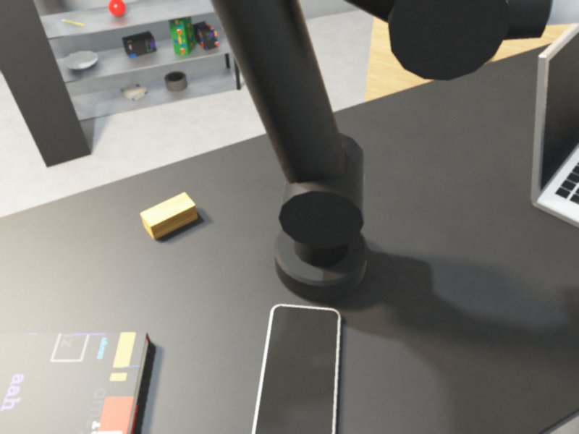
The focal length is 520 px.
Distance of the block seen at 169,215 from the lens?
25.3 in
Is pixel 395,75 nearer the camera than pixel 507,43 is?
No
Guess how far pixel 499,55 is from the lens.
52.9 in
